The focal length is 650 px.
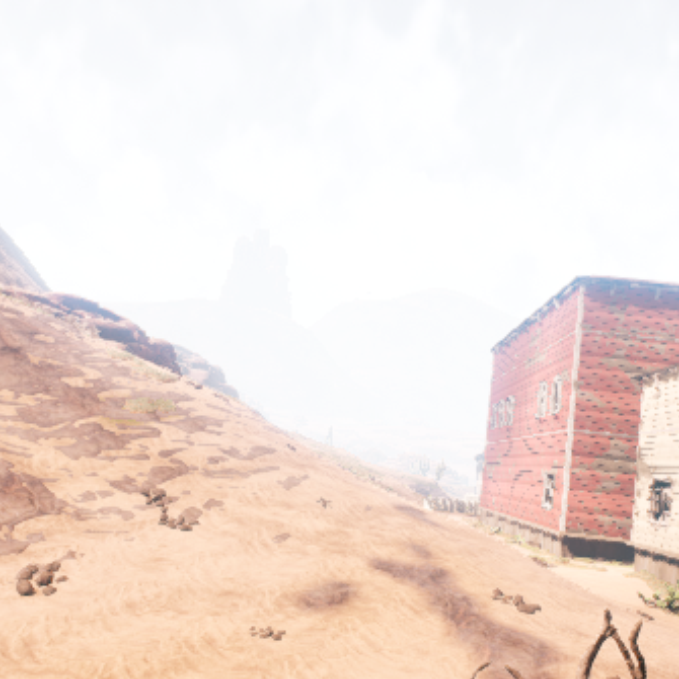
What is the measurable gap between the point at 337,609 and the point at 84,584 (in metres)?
3.49

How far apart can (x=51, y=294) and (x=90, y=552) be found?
97.2 feet

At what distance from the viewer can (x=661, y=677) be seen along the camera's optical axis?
26.3ft

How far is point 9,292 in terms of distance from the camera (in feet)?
90.6

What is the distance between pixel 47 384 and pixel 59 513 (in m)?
5.73

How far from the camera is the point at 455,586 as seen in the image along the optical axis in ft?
33.8

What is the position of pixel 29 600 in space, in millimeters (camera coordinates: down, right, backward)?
(3367, -3947, -7935)

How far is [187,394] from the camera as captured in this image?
702 inches

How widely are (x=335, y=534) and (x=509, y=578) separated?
3.31 metres

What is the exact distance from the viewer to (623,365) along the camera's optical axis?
1009 inches

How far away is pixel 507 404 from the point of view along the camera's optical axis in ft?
118

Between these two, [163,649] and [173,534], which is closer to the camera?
[163,649]

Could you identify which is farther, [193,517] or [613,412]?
[613,412]

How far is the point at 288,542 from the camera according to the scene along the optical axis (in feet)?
35.7

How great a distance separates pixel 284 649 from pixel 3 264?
2605 inches

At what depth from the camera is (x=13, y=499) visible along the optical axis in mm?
10324

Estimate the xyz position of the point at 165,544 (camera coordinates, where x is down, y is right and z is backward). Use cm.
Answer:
(333, -279, -1007)

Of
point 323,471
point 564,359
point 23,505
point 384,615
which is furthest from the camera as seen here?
point 564,359

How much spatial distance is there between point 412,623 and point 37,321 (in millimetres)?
14206

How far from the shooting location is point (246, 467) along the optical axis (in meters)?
14.0

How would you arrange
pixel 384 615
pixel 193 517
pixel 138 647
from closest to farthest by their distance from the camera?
pixel 138 647 < pixel 384 615 < pixel 193 517

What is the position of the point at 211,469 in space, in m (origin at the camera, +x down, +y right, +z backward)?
(2.83, -2.70, -13.47)

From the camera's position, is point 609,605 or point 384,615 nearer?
point 384,615
